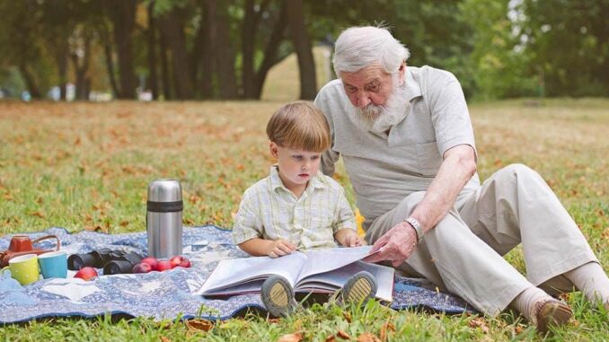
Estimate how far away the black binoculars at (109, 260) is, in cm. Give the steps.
Edges: (67, 258), (139, 262)
Real span ~ 37.9 cm
Apparent span = sqrt((139 - 67)**2 + (262 - 258)**2) = 72 px
Focal length ~ 780 px
Depth = focal length * real span / apparent span = 780 * 37.9 / 72 = 410.6 cm
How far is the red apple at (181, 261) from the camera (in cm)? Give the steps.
Edges: (168, 263), (190, 261)
Real span ~ 11.6 cm
Apparent span = sqrt((190 - 168)**2 + (263 - 261)**2) = 22 px
Depth = focal length * real span / apparent span = 780 * 11.6 / 22 = 411.3 cm
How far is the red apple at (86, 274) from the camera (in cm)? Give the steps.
Edges: (74, 275), (97, 275)
Real span ~ 11.5 cm
Apparent span = 97 - 74 = 23 px
Depth = focal length * real span / apparent span = 780 * 11.5 / 23 = 390.0 cm
